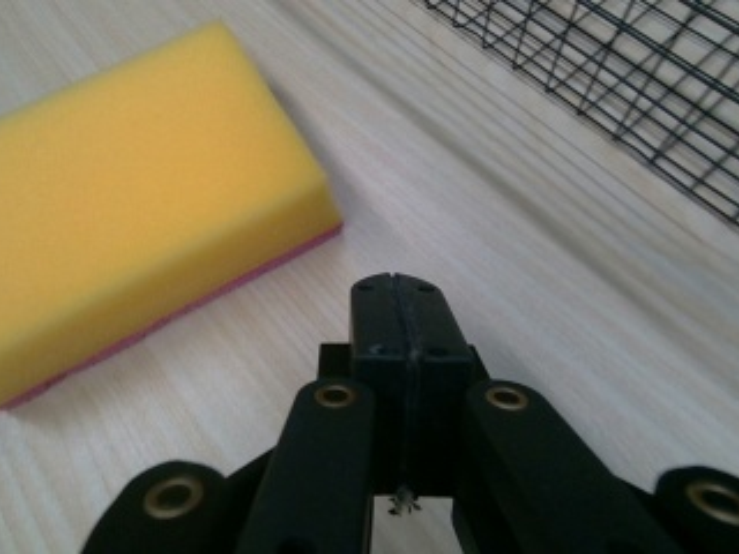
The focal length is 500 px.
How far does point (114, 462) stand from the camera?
12.9cm

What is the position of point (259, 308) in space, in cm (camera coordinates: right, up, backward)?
(-3.2, -0.9, -14.3)

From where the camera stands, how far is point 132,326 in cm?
13.2

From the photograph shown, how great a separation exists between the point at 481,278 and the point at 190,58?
103 millimetres

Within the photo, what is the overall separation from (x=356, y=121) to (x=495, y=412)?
4.81 inches

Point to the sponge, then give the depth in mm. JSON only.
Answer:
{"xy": [93, 208], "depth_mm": 122}

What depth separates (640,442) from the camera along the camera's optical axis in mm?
125

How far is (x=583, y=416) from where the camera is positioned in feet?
0.420

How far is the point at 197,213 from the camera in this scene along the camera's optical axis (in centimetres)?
12.1

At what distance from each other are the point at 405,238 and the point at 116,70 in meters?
0.097

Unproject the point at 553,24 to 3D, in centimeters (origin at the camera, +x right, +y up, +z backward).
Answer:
(6.3, 8.7, -17.5)

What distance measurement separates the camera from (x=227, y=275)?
136mm

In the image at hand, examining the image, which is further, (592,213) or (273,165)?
(592,213)

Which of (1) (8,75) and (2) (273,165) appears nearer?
(2) (273,165)

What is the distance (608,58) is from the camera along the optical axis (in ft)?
0.551

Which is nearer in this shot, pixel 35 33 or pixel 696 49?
pixel 696 49

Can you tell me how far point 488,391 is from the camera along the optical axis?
0.072 m

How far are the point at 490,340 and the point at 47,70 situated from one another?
7.39 inches
